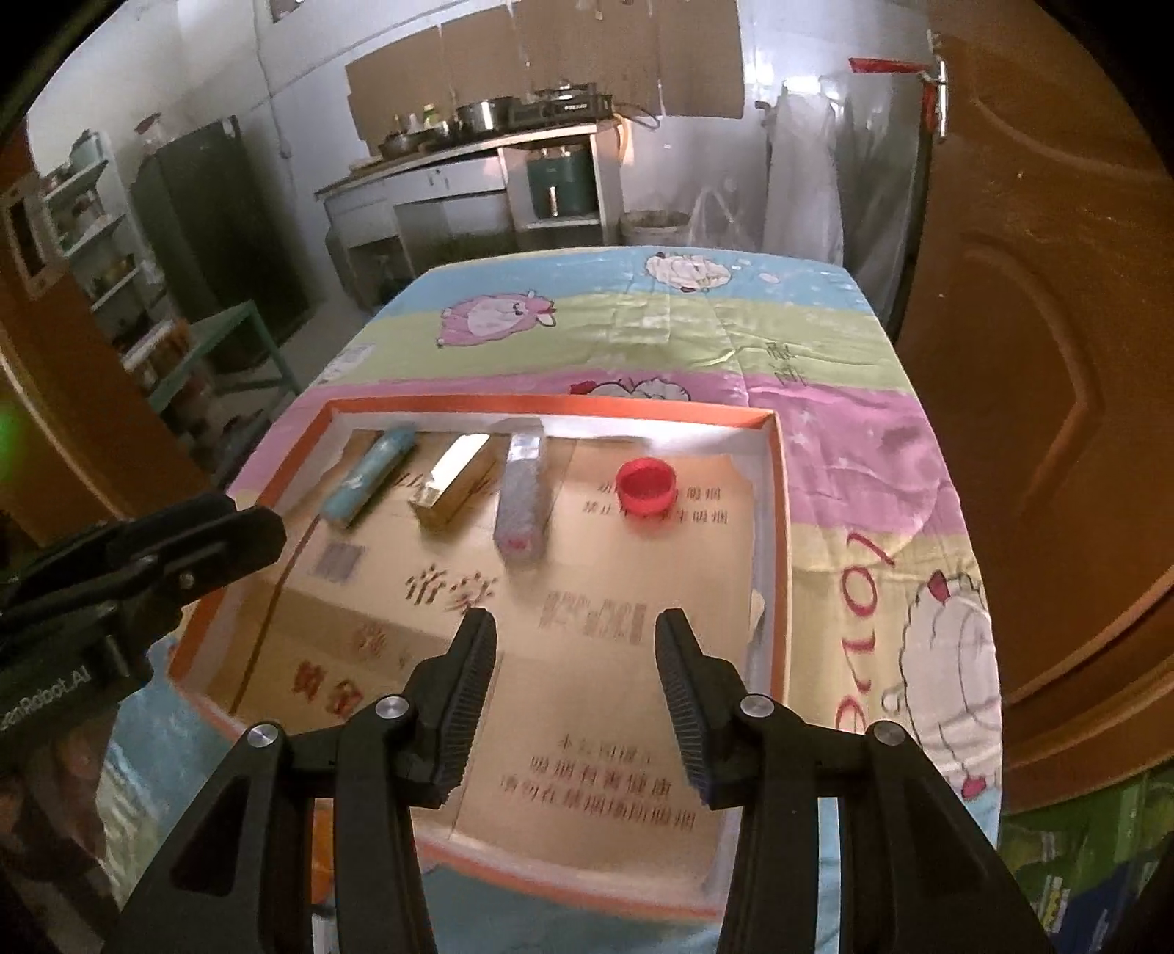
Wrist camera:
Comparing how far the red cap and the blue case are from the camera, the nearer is the red cap.
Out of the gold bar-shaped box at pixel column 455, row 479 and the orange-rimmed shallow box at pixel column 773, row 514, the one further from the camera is the gold bar-shaped box.
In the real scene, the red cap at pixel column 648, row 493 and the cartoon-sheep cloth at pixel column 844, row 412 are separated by 16 centimetres, point to point.
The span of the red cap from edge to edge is 3 centimetres.
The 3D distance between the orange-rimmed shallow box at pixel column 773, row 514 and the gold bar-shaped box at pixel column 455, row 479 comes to 16 centimetres.
